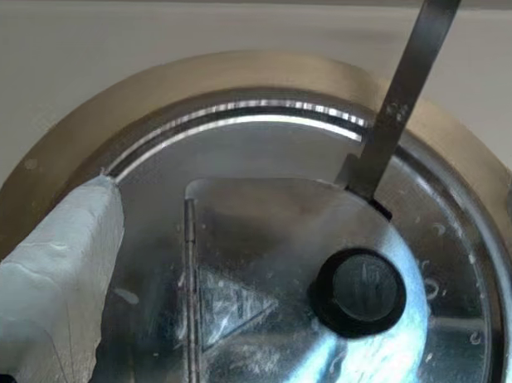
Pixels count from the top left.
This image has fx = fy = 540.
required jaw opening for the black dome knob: 4.3 centimetres
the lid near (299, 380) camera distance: 24.4 centimetres
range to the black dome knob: 25.2 centimetres
